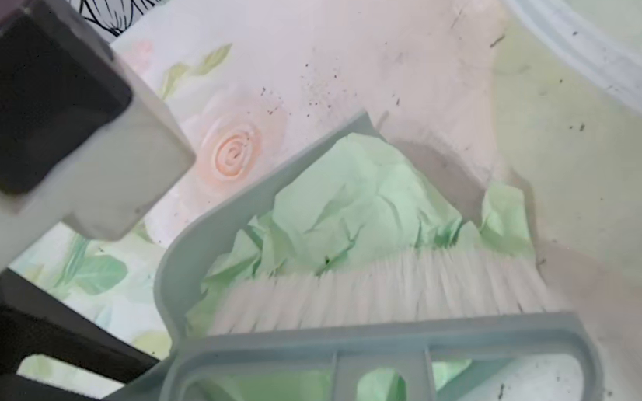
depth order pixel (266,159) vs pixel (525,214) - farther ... Pixel (266,159)
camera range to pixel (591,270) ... 17 cm
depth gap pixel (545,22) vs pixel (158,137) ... 10 cm
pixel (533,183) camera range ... 19 cm
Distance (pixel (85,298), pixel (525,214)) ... 24 cm
